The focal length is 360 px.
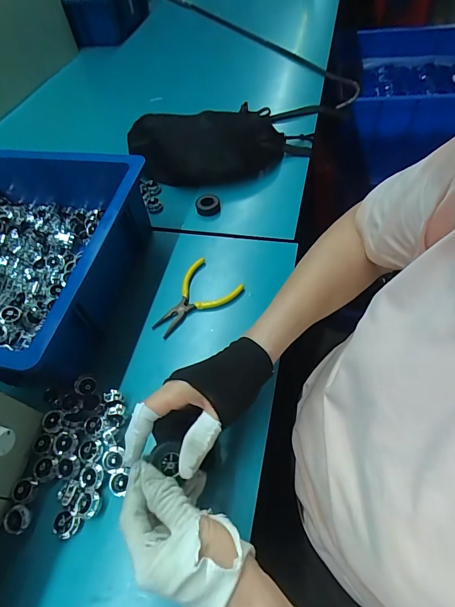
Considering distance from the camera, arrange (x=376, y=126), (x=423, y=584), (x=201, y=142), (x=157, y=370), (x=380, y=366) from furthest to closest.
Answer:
(x=376, y=126), (x=201, y=142), (x=157, y=370), (x=380, y=366), (x=423, y=584)

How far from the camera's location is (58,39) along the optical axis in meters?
1.023

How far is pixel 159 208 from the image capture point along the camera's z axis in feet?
1.895

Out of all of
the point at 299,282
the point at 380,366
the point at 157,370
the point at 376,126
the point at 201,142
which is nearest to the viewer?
the point at 380,366

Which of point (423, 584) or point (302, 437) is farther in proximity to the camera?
point (302, 437)

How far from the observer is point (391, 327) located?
0.275 m

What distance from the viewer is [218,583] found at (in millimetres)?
243

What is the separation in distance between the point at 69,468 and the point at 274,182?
50.5cm

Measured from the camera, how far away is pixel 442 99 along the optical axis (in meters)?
0.975

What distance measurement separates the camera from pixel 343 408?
0.323 meters

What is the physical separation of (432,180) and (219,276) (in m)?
0.280

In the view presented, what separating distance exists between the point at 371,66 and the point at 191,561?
153.6 cm

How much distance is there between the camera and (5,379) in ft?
1.228

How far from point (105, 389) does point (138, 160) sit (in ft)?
0.964

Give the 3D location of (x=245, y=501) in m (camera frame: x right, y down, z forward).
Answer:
(0.018, 0.196, 0.354)

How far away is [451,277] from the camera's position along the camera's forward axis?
0.230m

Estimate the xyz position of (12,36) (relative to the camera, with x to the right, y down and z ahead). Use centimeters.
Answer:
(-61.1, -76.0, 101.6)

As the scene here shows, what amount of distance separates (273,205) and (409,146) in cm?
73.6

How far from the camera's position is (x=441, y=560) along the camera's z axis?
0.201 metres

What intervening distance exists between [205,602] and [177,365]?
0.760 ft

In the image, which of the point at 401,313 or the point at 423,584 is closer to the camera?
the point at 423,584

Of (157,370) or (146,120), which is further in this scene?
(146,120)

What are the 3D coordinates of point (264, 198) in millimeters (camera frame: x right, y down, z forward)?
(63, -176, 597)
